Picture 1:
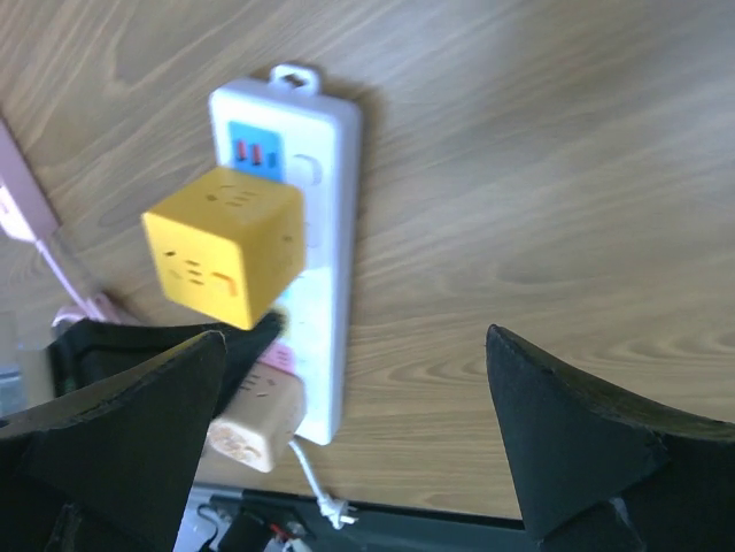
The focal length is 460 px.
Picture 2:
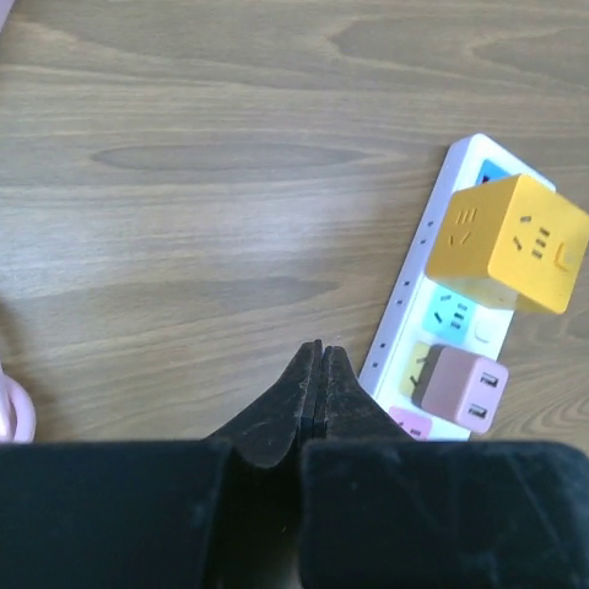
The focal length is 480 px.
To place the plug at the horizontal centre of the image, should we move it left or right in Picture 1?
Right
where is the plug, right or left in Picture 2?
Right
